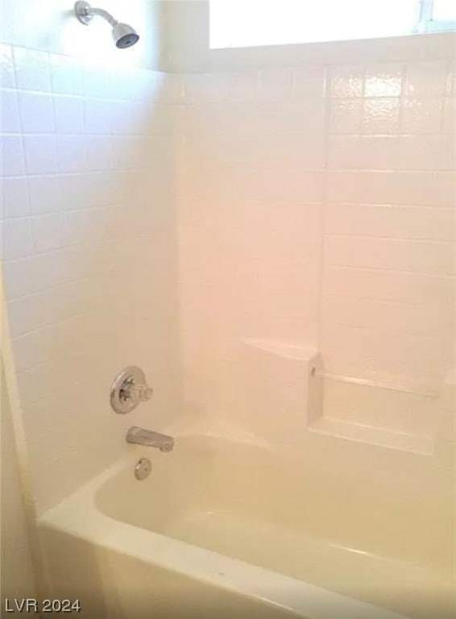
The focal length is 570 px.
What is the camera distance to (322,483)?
1756 millimetres

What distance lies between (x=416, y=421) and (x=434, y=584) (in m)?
0.45

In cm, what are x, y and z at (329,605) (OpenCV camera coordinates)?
(19, 57, 109)

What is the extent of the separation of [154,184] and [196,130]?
22 centimetres

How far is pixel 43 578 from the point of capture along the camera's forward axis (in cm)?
145

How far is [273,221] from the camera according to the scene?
5.65 ft

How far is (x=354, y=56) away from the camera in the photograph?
1.52 meters

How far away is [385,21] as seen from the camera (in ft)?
5.27

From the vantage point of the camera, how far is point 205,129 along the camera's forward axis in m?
1.74

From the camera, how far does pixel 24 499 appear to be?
1.38 meters

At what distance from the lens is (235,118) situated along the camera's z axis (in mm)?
1701

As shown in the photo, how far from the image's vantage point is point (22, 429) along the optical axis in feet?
4.33

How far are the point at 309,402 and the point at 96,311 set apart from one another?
705 mm

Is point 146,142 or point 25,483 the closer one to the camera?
point 25,483

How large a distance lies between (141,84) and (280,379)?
3.14 ft

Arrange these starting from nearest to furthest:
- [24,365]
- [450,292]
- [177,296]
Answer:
[24,365] < [450,292] < [177,296]

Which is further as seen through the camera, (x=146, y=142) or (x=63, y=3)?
(x=146, y=142)

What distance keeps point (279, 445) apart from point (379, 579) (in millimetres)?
469

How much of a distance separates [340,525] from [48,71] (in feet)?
4.90

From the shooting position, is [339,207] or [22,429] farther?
[339,207]

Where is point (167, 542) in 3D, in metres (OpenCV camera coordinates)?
(-0.14, 0.54, 1.31)

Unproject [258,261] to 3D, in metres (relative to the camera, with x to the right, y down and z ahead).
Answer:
(0.09, -0.15, 1.78)

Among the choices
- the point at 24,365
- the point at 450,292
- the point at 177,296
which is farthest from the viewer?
the point at 177,296
